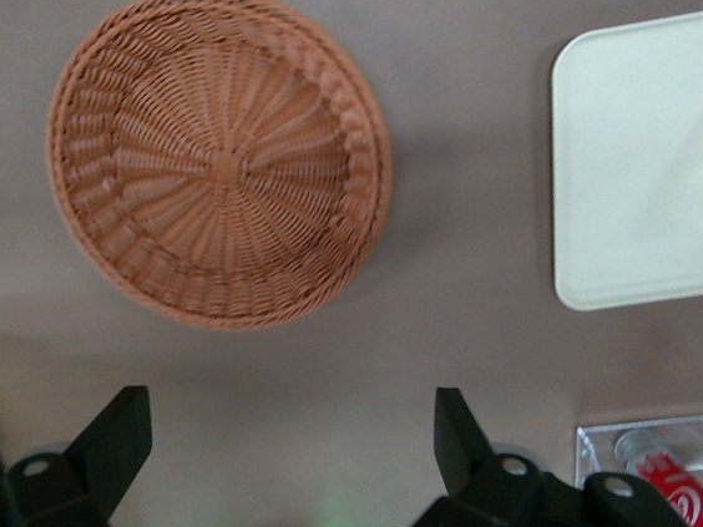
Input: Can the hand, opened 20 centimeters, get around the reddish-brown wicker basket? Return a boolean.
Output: false
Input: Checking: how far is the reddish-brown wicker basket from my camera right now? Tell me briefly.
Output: Roughly 44.7 centimeters from the viewpoint.
